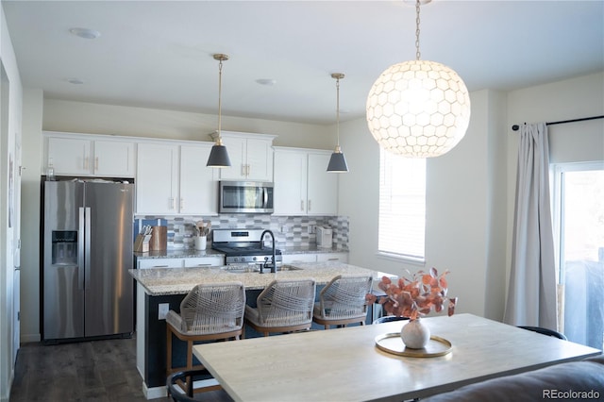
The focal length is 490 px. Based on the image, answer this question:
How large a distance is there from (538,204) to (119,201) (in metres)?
4.21

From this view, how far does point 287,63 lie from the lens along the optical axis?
4.01 meters

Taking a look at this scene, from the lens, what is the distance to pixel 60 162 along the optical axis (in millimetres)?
5410

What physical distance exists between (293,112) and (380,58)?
2.55 meters

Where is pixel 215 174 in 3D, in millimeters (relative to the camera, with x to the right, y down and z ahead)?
(-1084, -338, 6191)

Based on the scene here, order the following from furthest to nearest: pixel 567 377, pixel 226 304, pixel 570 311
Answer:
pixel 570 311
pixel 226 304
pixel 567 377

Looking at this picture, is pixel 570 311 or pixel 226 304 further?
pixel 570 311

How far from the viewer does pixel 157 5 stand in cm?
287

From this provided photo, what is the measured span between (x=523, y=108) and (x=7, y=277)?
4540 mm

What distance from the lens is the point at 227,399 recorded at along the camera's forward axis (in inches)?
145

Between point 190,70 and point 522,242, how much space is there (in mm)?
3349

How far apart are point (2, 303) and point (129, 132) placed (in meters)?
3.20

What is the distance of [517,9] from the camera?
2830 millimetres

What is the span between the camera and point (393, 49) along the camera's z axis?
11.9 ft

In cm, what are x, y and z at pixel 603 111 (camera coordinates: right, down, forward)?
(245, -73, 401)

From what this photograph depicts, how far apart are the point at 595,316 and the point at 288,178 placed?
155 inches

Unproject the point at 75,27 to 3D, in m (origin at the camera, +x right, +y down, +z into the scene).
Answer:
(-1.50, -1.14, 3.26)

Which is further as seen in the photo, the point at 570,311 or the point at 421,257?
the point at 421,257

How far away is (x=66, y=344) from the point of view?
16.7 ft

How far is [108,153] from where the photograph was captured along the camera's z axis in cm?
563

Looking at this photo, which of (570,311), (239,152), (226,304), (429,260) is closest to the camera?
(226,304)

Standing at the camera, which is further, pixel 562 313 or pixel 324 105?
pixel 324 105

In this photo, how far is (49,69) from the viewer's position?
170 inches
